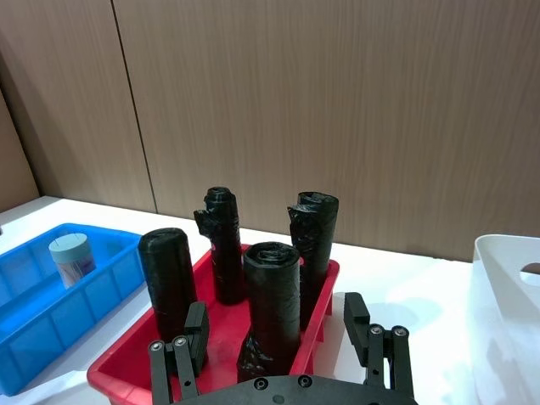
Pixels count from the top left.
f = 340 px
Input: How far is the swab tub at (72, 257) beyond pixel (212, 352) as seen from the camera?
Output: roughly 7.6 cm
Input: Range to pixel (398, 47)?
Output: roughly 44.5 cm
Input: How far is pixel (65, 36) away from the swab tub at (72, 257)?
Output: roughly 47.2 cm
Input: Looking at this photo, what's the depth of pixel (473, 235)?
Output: roughly 50.4 cm
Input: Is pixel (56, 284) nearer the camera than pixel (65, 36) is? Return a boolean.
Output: true
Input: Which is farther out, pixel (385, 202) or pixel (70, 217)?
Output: pixel (70, 217)
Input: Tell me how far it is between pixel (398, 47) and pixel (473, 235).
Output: roughly 29.8 cm
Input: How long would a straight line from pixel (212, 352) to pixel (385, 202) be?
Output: roughly 34.3 cm
